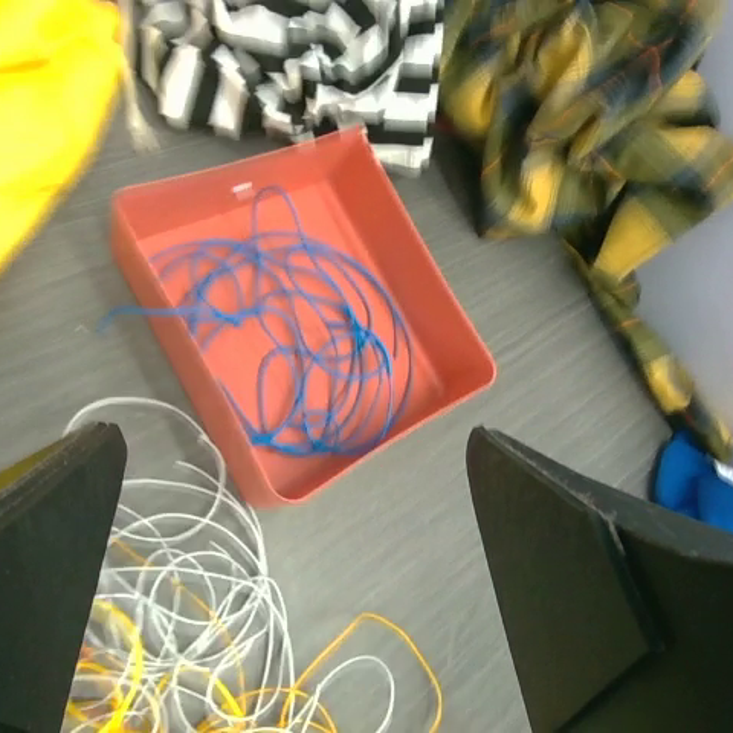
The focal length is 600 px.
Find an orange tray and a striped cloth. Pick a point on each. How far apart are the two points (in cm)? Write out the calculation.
Orange tray: pixel (348, 206), depth ≈ 45.6 cm
Striped cloth: pixel (295, 69), depth ≈ 39.4 cm
Difference across the image ≈ 8.5 cm
Depth difference = 45.6 − 39.4 = 6.2 cm
Distance = √(difference across the image² + depth difference²) = √(8.5² + 6.2²) = 10.5 cm
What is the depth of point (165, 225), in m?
0.393
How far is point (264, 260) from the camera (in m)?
0.425
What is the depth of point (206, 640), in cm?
33.5
